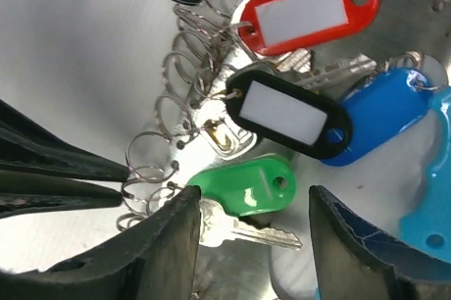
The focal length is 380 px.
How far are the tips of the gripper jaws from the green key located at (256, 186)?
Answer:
0.4 cm
